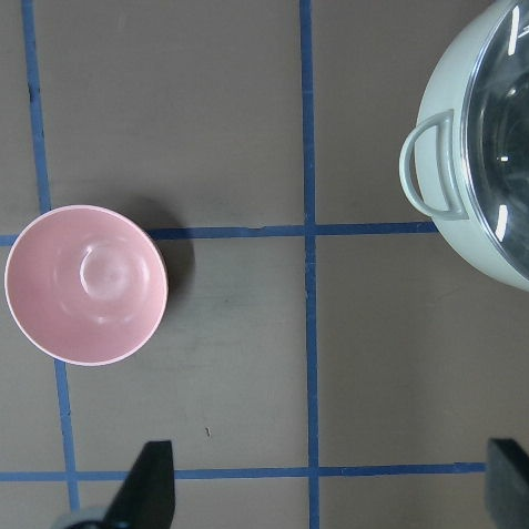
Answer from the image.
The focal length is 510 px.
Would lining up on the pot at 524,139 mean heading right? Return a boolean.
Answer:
True
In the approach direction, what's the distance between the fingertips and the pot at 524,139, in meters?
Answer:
0.263
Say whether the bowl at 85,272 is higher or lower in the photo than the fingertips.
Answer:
Higher
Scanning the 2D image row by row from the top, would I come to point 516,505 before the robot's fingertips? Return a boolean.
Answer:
False
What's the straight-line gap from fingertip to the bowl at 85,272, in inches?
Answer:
14.6
